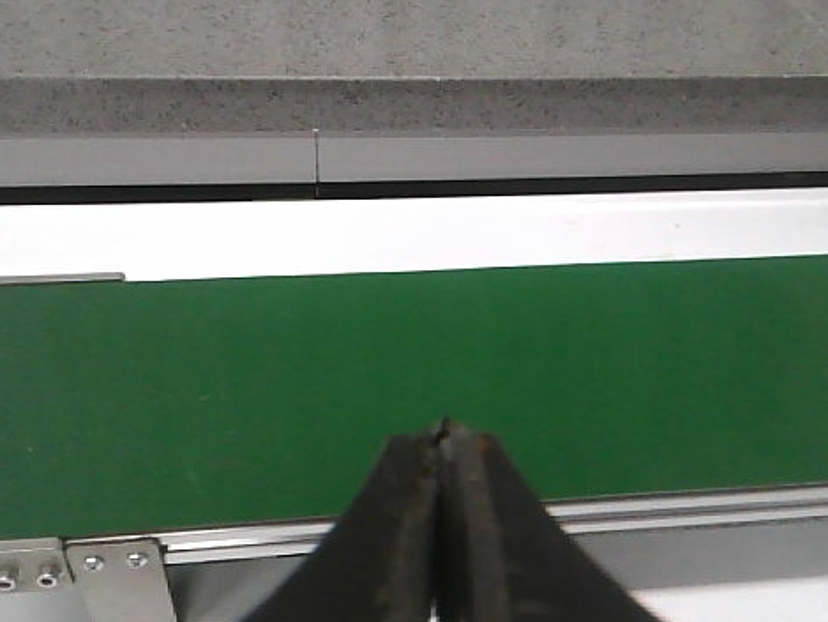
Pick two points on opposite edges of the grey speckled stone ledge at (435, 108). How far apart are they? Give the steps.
Real span ≈ 3.4 cm
Edges: (435, 80), (436, 129)
Apparent span = √((436 − 435)² + (129 − 80)²) = 49 px
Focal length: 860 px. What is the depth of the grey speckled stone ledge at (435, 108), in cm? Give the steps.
Depth = focal length × real span ÷ apparent span = 860 × 3.4 ÷ 49 = 59.7 cm
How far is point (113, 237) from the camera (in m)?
0.569
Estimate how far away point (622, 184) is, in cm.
64.4
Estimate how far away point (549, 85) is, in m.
0.571
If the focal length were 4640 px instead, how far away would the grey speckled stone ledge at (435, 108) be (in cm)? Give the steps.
Depth = focal length × real span ÷ apparent span = 4640 × 3.4 ÷ 49 = 322.0 cm
